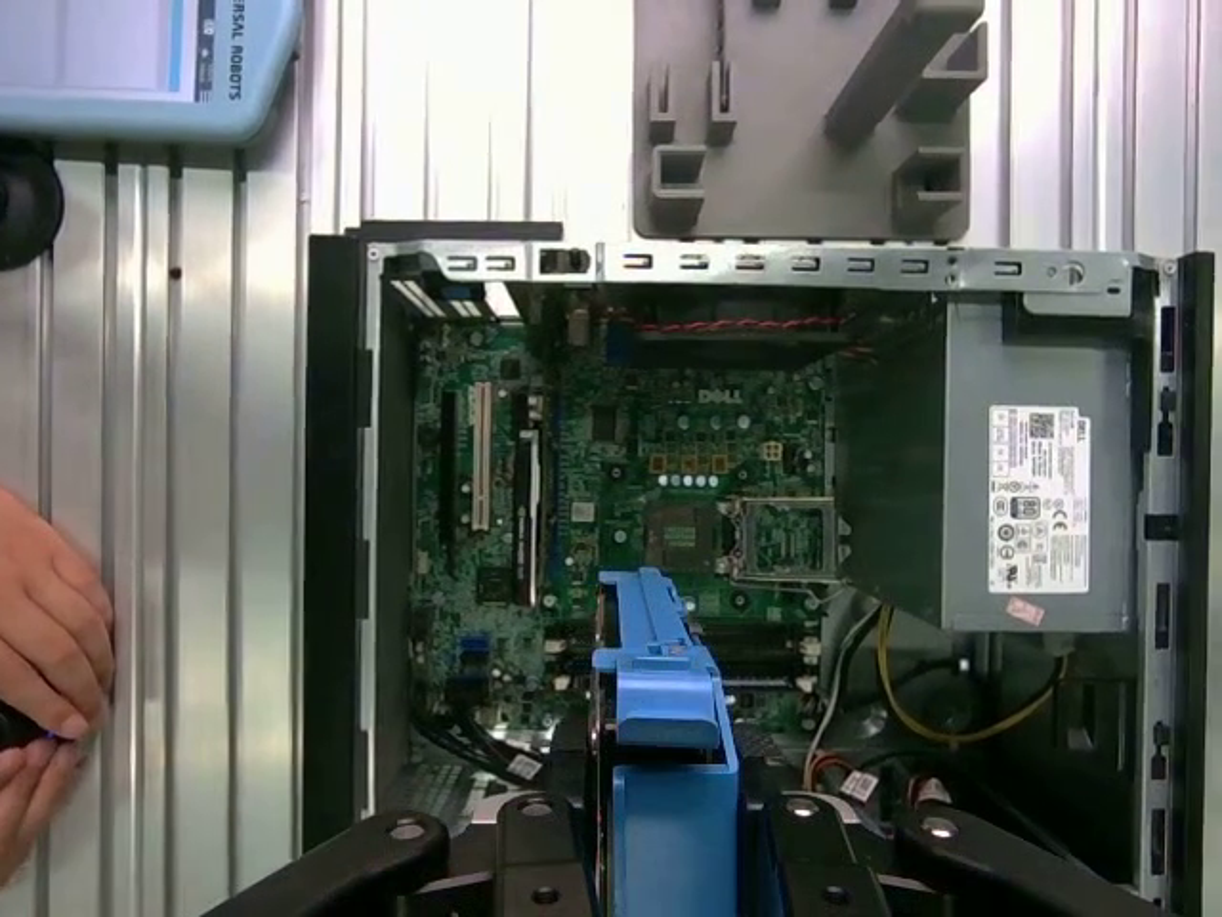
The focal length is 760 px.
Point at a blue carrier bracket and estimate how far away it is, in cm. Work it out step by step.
Pixel: (676, 791)
Edge pixels: (617, 747), (732, 738)
Size in the image = √((732 − 617)² + (747 − 738)²) = 115 px
Physical size ≈ 2.1 cm
Distance from the camera = focal length × physical size / size in the image = 760 × 2.1 / 115 = 13.9 cm
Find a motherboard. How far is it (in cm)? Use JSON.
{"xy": [569, 463], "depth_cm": 45.1}
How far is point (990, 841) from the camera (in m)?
0.104
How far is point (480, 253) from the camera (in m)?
0.295
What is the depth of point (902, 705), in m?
0.461
